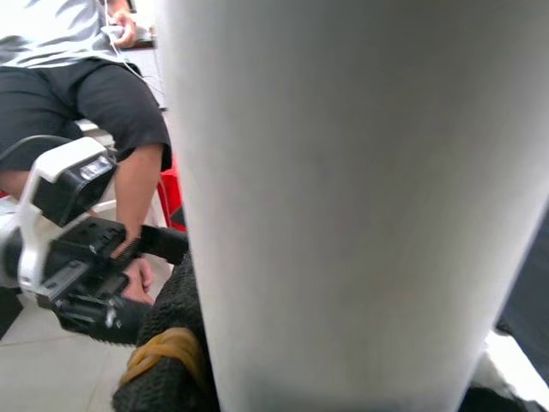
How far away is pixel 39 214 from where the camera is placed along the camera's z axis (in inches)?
7.97

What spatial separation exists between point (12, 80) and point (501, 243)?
1.069 metres

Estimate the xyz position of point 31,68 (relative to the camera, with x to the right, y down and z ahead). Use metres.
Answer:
(-0.615, -0.331, 0.852)

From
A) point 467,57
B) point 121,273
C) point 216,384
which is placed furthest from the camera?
point 121,273

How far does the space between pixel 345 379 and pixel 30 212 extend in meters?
0.214

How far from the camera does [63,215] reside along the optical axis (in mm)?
202

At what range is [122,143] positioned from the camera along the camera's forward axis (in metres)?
0.909

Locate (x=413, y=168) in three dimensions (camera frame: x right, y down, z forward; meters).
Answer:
(0.016, -0.004, 0.041)

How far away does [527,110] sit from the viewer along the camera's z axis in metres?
0.040

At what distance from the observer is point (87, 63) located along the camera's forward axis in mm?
893

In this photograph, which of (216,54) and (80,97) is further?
(80,97)

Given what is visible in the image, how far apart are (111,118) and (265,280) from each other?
97.2 centimetres

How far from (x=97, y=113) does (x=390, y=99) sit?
3.306ft

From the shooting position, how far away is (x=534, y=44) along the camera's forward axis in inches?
1.47

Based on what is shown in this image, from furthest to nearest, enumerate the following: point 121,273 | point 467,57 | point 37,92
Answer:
1. point 37,92
2. point 121,273
3. point 467,57

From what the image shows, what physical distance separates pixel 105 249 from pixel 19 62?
89.7 centimetres

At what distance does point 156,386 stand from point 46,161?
0.567ft

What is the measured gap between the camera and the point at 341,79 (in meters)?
0.039

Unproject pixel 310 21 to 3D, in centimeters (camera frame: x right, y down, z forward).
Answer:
(0.3, -1.9, 3.7)

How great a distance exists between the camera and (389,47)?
37 mm

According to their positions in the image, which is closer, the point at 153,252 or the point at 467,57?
the point at 467,57

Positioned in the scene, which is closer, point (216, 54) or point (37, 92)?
point (216, 54)

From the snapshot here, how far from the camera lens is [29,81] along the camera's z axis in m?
0.841
